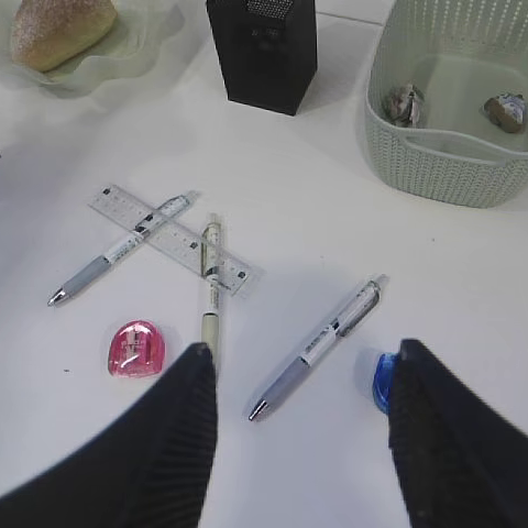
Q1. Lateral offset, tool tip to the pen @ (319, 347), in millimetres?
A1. 19 mm to the right.

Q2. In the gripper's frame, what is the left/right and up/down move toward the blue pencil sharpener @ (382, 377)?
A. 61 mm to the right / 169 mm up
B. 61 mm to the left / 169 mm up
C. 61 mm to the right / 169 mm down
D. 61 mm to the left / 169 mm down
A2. C

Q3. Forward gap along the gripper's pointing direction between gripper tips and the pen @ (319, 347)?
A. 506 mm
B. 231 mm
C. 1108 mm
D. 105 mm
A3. B

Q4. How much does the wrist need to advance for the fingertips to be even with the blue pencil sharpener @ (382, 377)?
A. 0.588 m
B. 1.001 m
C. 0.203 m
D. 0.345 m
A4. C

